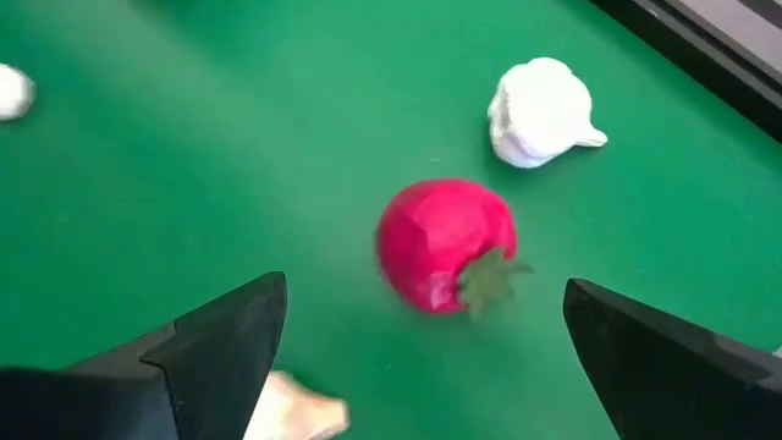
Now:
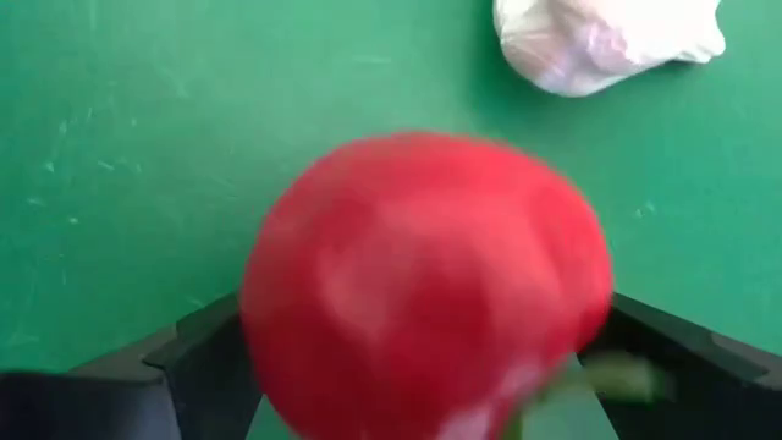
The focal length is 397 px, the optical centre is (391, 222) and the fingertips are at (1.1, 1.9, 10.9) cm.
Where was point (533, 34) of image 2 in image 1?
[502, 138]
